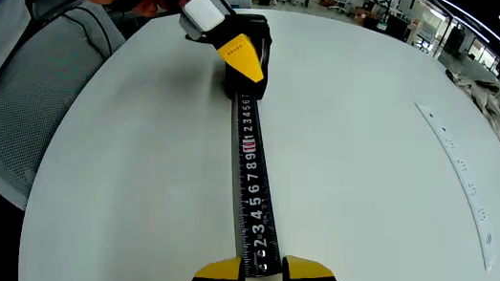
width of the tape measure in scene: 2.4 cm.
camera range to the tape measure: 11.1 cm.
